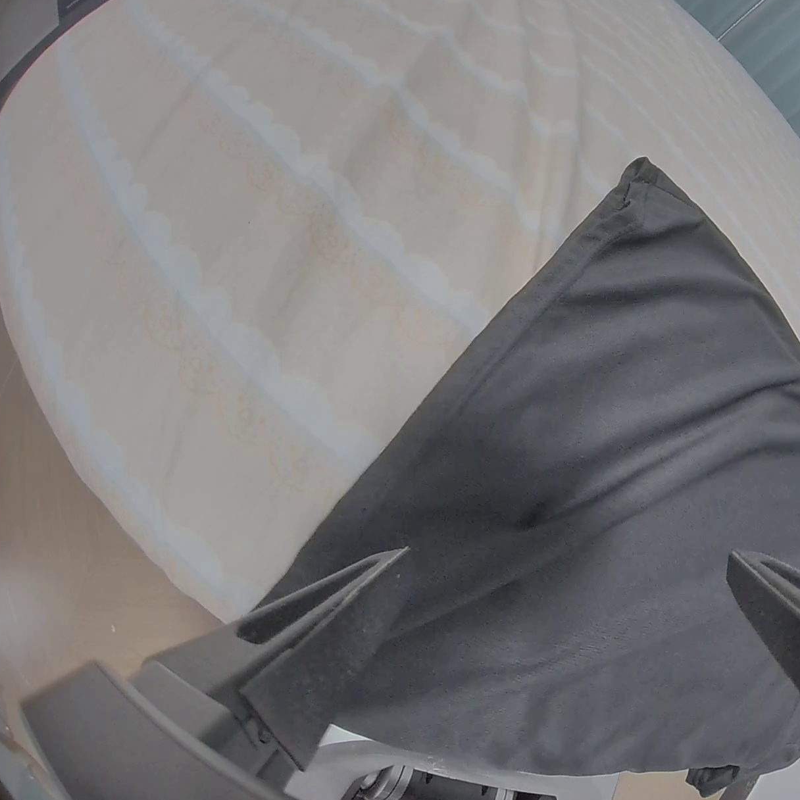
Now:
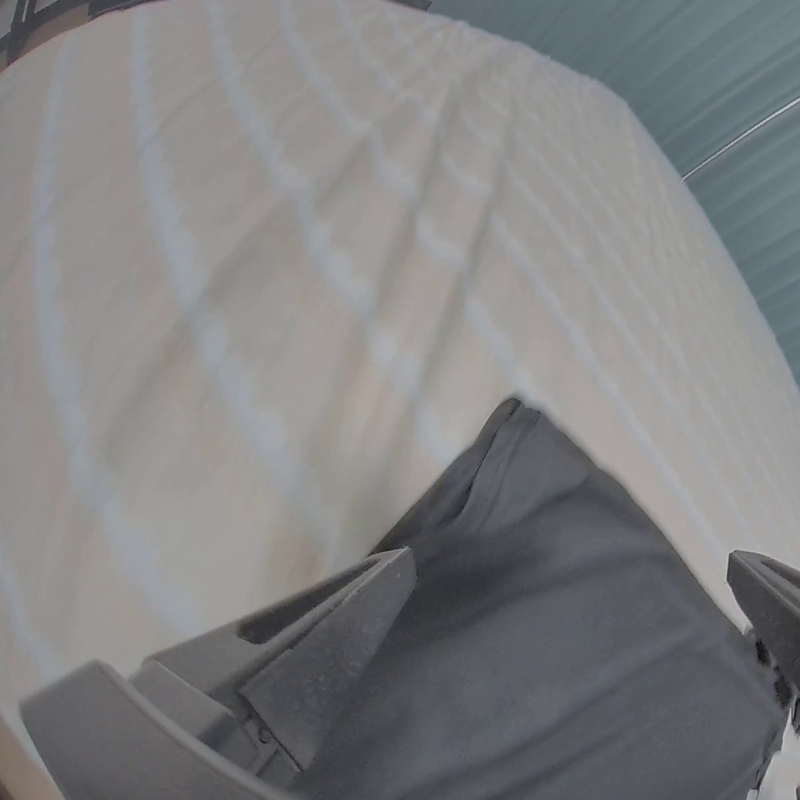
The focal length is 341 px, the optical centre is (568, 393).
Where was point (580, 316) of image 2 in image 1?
[665, 127]
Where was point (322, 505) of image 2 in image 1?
[529, 207]
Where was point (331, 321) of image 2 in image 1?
[501, 104]
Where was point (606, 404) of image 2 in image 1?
[702, 190]
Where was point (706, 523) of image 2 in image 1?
[796, 307]
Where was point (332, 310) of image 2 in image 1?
[500, 98]
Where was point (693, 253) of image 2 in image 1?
[741, 100]
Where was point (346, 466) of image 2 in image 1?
[540, 185]
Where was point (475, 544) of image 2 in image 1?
[638, 250]
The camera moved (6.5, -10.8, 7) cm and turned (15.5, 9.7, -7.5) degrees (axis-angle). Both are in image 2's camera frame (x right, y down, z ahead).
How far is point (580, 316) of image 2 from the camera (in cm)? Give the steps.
Same point in image 1: (665, 127)
Lens distortion: too large to triangulate
Depth ≈ 30.5 cm
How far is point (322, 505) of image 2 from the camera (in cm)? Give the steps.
Same point in image 1: (529, 207)
Lens distortion: too large to triangulate
Depth ≈ 12.6 cm
